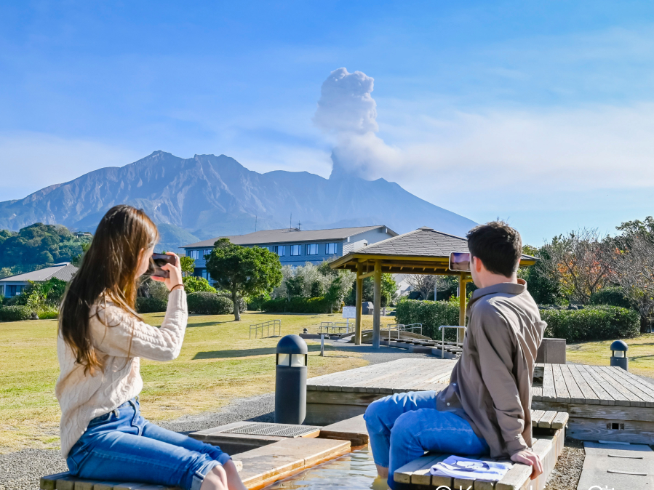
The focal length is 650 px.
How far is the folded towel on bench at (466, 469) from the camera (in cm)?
292.0
